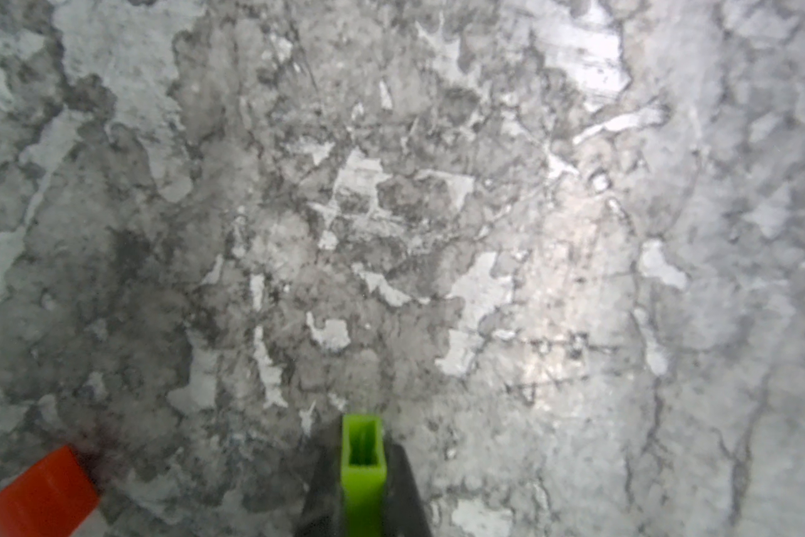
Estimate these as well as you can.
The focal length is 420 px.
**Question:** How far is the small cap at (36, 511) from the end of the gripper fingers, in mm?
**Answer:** 67 mm.

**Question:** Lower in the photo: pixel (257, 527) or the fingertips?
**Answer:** Pixel (257, 527).

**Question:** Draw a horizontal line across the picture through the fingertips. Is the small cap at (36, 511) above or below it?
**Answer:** Below.

